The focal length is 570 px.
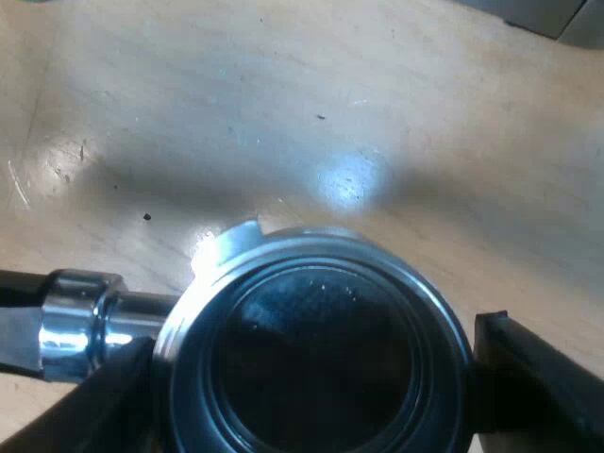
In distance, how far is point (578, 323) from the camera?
266 millimetres

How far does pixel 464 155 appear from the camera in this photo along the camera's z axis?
26.7 cm

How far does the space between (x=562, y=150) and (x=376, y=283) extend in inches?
7.06

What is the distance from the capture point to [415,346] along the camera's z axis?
0.381 feet

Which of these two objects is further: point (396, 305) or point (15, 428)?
point (15, 428)

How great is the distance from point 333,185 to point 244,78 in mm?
68

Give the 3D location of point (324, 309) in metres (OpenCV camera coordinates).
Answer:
(0.003, 0.015, 0.117)

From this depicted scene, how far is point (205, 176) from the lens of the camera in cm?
29.2

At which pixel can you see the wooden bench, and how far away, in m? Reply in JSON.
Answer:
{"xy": [283, 113], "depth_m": 0.280}

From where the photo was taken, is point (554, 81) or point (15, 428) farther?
point (15, 428)

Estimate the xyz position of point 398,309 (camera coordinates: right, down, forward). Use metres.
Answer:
(0.018, 0.015, 0.117)

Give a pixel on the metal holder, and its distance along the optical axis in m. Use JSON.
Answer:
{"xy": [310, 269], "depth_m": 0.116}

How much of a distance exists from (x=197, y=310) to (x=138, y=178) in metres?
0.21

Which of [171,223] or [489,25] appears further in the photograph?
[171,223]

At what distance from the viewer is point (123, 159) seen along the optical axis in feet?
0.98

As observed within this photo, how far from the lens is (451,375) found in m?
0.11

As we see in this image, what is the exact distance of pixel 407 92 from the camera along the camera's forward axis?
0.879ft

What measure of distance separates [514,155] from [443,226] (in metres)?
0.04

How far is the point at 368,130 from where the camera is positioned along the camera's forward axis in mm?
273
